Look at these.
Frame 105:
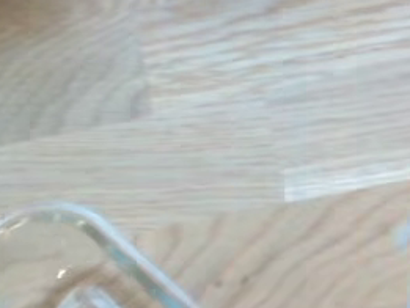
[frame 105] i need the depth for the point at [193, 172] ~410 mm
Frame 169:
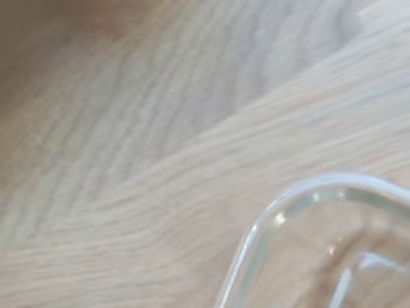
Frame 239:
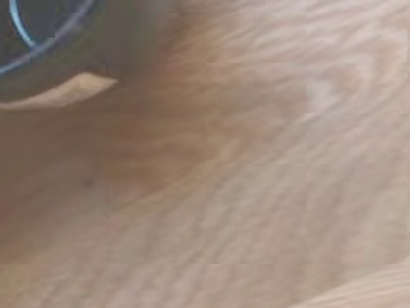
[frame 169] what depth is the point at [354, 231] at ~349 mm
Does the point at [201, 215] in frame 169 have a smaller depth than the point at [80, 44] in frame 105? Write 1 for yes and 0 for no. 1
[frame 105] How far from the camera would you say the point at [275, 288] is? ~389 mm
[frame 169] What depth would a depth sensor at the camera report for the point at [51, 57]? ~399 mm
